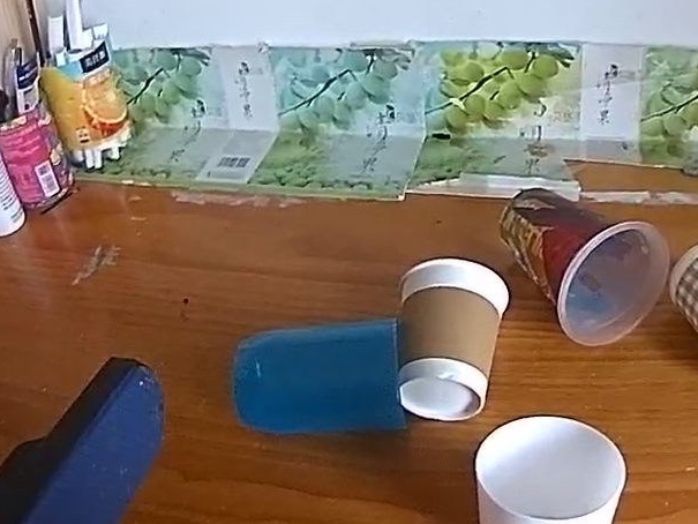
- blue cup (x, y): (317,379)
- pixel of the brown-sleeved cup: (447,338)
- pen holder pixel: (29,151)
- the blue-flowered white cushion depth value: Blue-flowered white cushion not found
